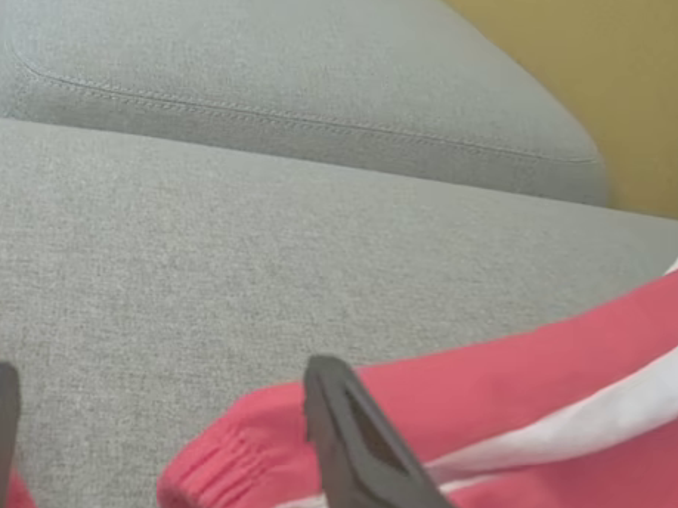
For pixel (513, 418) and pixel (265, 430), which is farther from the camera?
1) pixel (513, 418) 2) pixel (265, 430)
1)
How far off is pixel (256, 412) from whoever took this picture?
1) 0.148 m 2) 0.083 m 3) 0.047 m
1)
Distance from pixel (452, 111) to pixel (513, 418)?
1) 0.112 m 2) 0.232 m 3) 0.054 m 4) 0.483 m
4)
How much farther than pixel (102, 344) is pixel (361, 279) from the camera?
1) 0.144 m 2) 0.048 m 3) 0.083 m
3)
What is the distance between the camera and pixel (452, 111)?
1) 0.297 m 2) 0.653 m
2)
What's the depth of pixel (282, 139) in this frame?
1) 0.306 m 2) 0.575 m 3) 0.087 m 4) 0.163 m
2)
